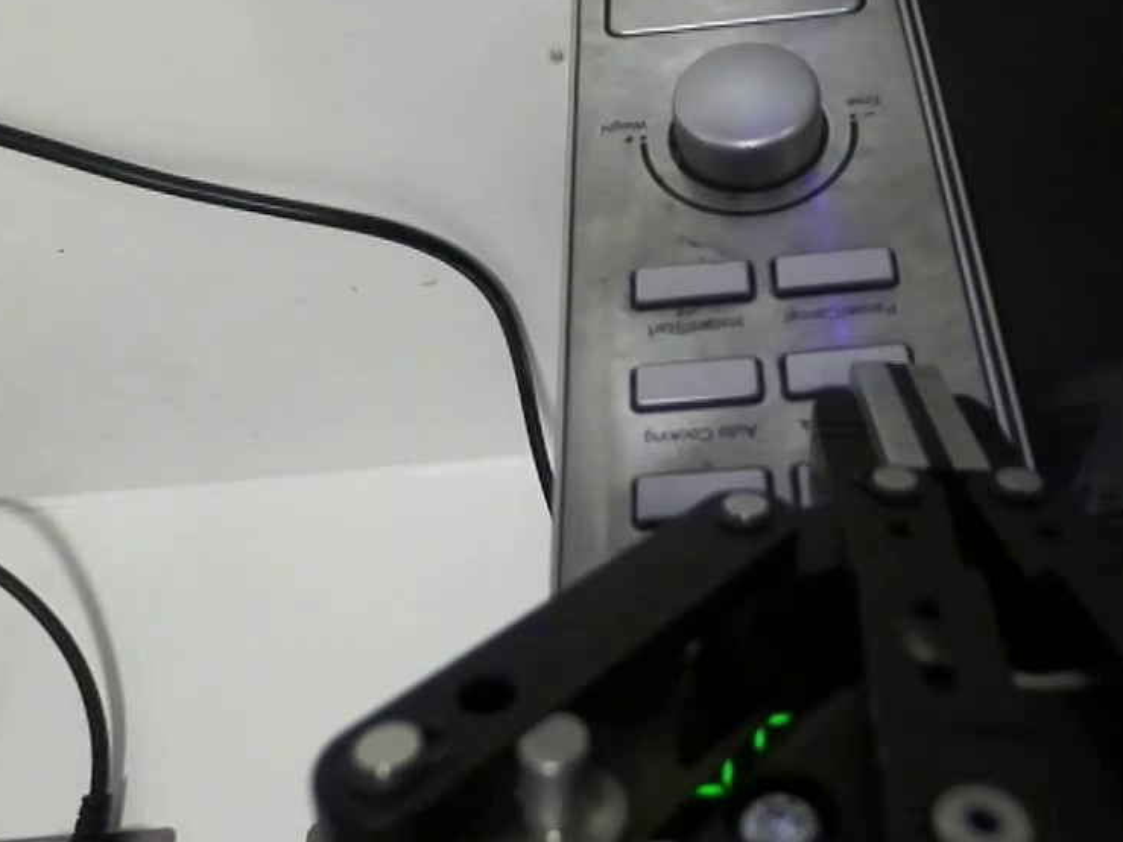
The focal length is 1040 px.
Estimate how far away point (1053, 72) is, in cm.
22.1
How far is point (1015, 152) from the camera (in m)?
0.210
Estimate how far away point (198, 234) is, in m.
0.372
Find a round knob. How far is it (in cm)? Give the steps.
Position in the image: (745, 114)
Endpoints: (670, 117), (825, 117)
Apparent size = 825 − 670 = 155 px
Physical size ≈ 3.1 cm
Distance = focal length × physical size / apparent size = 1040 × 3.1 / 155 = 20.8 cm
